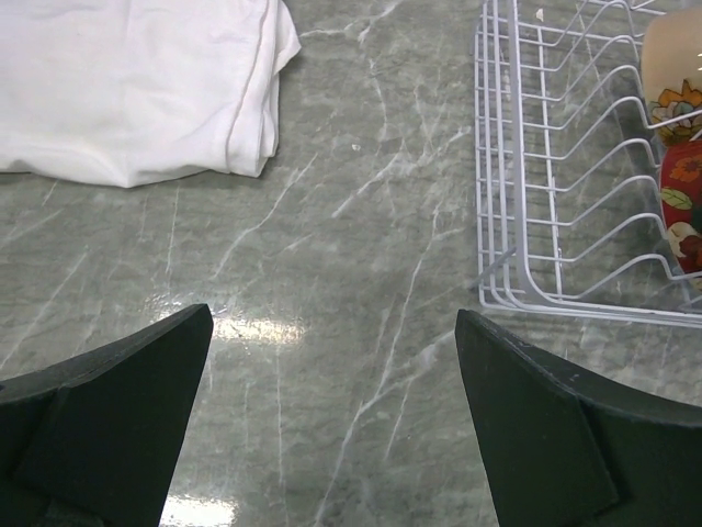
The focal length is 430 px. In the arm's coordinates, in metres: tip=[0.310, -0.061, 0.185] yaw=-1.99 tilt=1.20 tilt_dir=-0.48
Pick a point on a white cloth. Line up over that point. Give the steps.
White cloth: pixel (132, 88)
Going straight down, the gripper lands at: (306, 363)
Gap right in the image ≈ -0.142 m
Gap up in the image ≈ 0.194 m
Image right, in the arm's axes = (cos(yaw), sin(yaw)) = (cos(-1.99), sin(-1.99)) = (-0.407, -0.913)
Image up, in the arm's axes = (-sin(yaw), cos(yaw)) = (0.913, -0.407)
Move = gap right × image right + gap up × image up = -0.142 × (-0.407, -0.913) + 0.194 × (0.913, -0.407) = (0.235, 0.051) m
Goal = tip + move = (0.310, -0.061) + (0.235, 0.051) = (0.545, -0.010) m
Distance to move = √(0.235² + 0.051²) = 0.240 m
Already lined up (within 0.02 m)? 0.240 ≥ 0.02, so no
